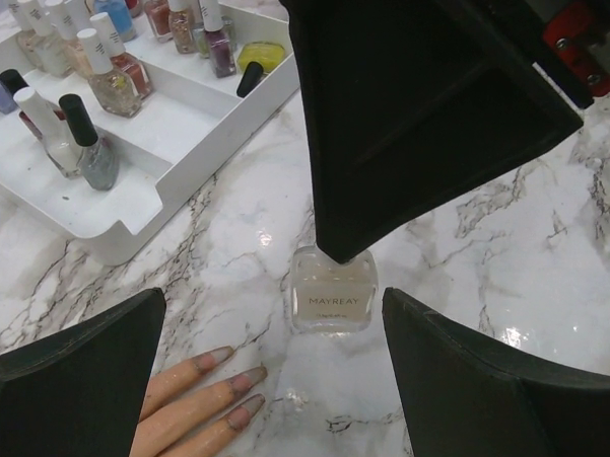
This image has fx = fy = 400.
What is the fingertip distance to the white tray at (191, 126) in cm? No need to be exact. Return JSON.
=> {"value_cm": 25}
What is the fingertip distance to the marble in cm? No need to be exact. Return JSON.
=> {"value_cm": 19}
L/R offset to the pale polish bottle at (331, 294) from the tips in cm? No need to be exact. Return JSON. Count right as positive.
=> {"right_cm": 2}
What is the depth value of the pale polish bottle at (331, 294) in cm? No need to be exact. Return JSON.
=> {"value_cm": 16}
